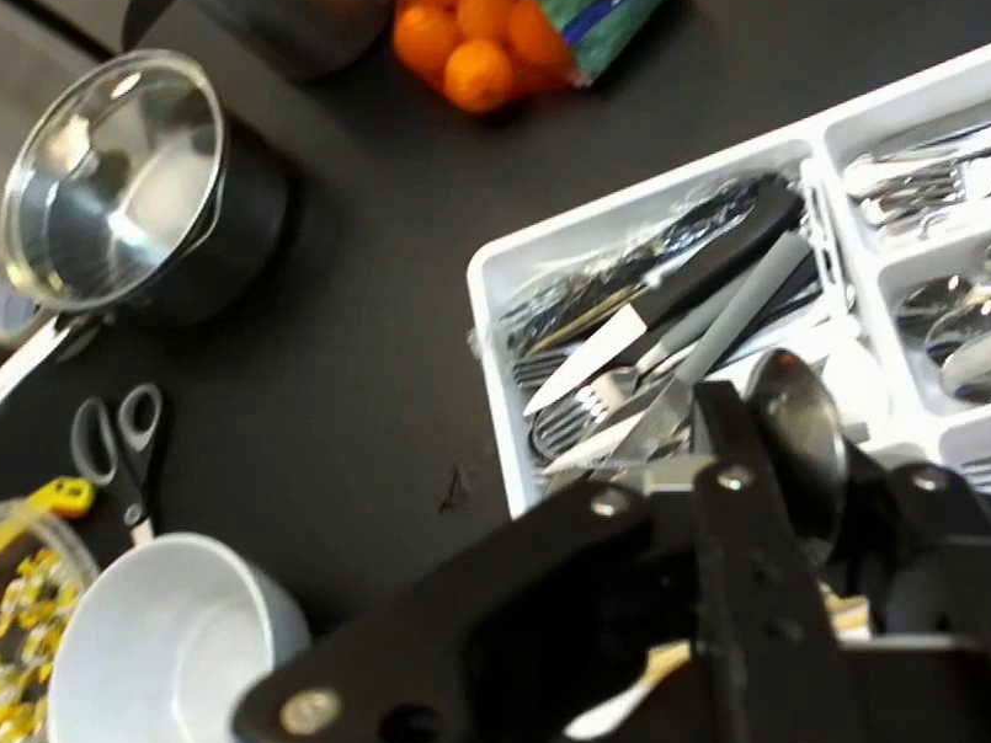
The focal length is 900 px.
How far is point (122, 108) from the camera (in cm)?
66.9
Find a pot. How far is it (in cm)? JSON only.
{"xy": [144, 203], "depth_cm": 68.9}
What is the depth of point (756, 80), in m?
0.58
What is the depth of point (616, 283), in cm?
53.5
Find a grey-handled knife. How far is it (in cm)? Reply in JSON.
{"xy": [665, 416], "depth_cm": 50.7}
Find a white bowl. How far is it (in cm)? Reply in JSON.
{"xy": [188, 621], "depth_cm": 58.8}
